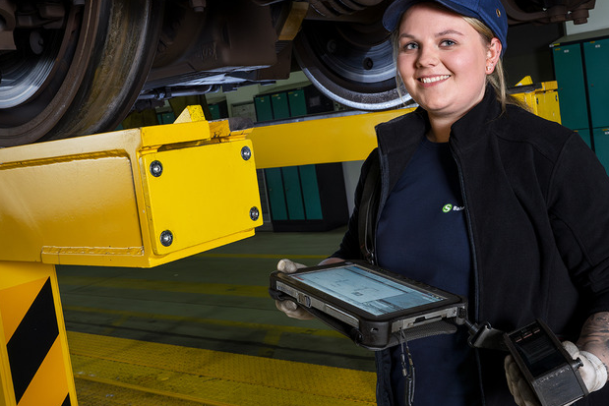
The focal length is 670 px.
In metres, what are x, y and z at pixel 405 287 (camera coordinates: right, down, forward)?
(0.18, 0.15, 1.15)

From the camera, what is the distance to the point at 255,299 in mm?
5931

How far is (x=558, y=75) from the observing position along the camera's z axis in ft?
24.5

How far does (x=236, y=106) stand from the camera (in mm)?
10586

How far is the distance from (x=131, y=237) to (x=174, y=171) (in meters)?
0.17

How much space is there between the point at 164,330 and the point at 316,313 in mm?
4303

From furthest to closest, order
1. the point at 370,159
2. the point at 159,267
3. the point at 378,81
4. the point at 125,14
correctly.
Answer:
1. the point at 159,267
2. the point at 378,81
3. the point at 125,14
4. the point at 370,159

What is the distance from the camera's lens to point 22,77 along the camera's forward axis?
2444 mm

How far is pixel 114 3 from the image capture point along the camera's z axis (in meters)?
2.15

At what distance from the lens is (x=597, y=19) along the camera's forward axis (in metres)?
7.45

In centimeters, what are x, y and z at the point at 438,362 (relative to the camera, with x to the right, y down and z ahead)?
(26, 31, 131)

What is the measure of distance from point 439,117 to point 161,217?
64cm

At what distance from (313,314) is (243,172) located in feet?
1.84

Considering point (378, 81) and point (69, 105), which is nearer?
point (69, 105)

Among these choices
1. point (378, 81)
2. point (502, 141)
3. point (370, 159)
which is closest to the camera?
point (502, 141)

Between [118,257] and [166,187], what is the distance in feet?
0.67

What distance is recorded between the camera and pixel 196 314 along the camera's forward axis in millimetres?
5710

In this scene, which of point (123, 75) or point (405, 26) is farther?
point (123, 75)

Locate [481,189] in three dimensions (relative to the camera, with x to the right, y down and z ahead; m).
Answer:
(0.32, -0.02, 1.20)

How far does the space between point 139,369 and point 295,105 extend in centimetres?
559

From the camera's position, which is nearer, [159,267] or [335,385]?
[335,385]

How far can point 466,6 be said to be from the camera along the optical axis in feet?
3.84

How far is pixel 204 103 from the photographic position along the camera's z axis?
16.6 feet
